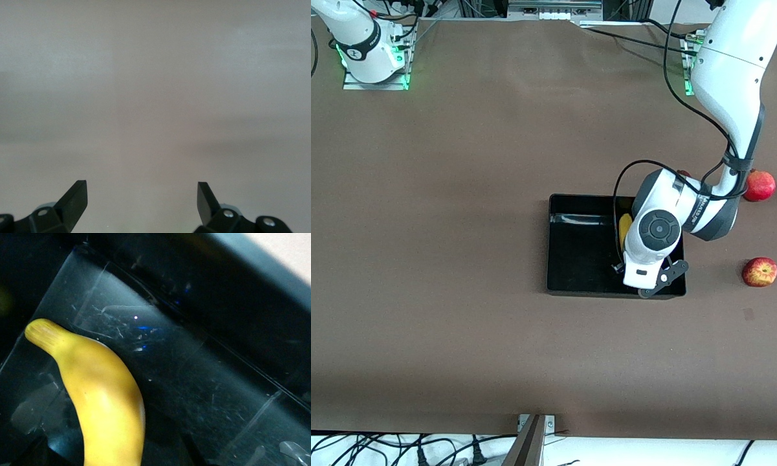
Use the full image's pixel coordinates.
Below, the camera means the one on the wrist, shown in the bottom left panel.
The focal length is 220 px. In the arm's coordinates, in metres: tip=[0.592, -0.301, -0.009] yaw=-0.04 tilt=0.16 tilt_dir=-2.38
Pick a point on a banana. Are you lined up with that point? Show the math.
Banana: at (104, 411)
Where the gripper would land: (114, 439)
Error right in the image ~ 0.002 m
Error up in the image ~ 0.041 m
Image right, in the arm's axes = (cos(yaw), sin(yaw)) = (cos(-0.04), sin(-0.04)) = (0.999, -0.040)
Image up, in the arm's axes = (-sin(yaw), cos(yaw)) = (0.040, 0.999)
Move = error right * image right + error up * image up = 0.002 * (0.999, -0.040) + 0.041 * (0.040, 0.999) = (0.004, 0.041) m
New position = tip + move = (0.592, -0.301) + (0.004, 0.041) = (0.596, -0.260) m
Distance to move = sqrt(0.004**2 + 0.041**2) = 0.041 m
Lined up (within 0.02 m)? 0.041 >= 0.02, so no
